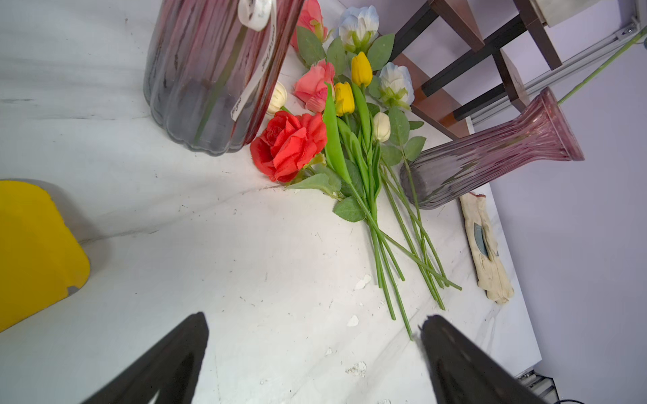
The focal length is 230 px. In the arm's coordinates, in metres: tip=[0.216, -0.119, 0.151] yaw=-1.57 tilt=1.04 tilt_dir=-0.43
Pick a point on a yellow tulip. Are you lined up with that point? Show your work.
Yellow tulip: pixel (360, 65)
Spot straight below the gripper: (227, 318)
Gap right in the picture ~ 0.129 m
Gap up in the picture ~ 0.330 m
Picture right, in the arm's axes = (cos(yaw), sin(yaw)) = (cos(-1.57), sin(-1.57)) = (0.001, -1.000)
Picture up, in the arm's axes = (-sin(yaw), cos(yaw)) = (1.000, 0.001)
Move = gap right * picture right + gap up * picture up = 0.129 * (0.001, -1.000) + 0.330 * (1.000, 0.001) = (0.330, -0.129) m
Goal = tip + move = (0.216, -0.119) + (0.330, -0.129) = (0.546, -0.248) m
Length of the move = sqrt(0.330**2 + (-0.129)**2) = 0.354 m
Lined up (within 0.02 m)? 0.354 >= 0.02, so no
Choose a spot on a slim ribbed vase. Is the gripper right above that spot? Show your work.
Slim ribbed vase: pixel (455, 167)
Spot straight below the gripper: (227, 318)
Gap right in the picture ~ 0.291 m
Gap up in the picture ~ 0.198 m
Picture right, in the arm's axes = (cos(yaw), sin(yaw)) = (cos(-1.57), sin(-1.57)) = (0.001, -1.000)
Picture up, in the arm's axes = (-sin(yaw), cos(yaw)) = (1.000, 0.001)
Move = gap right * picture right + gap up * picture up = 0.291 * (0.001, -1.000) + 0.198 * (1.000, 0.001) = (0.198, -0.291) m
Goal = tip + move = (0.216, -0.119) + (0.198, -0.291) = (0.414, -0.410) m
Length of the move = sqrt(0.198**2 + (-0.291)**2) = 0.352 m
Lined up (within 0.02 m)? 0.352 >= 0.02, so no
